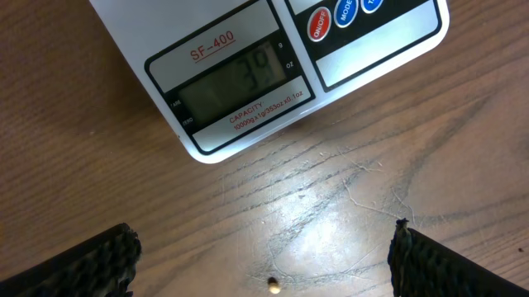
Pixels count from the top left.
would the display at column 223, row 91 be more than 0.4 inches across
(yes/no) Yes.
Tell me the distance from the camera to the display at column 223, row 91. Give it in inches. Say it as you would aloud. Five inches.
What's the biggest dimension of the display at column 223, row 91, in inches? Say it as you would aloud. Two inches.
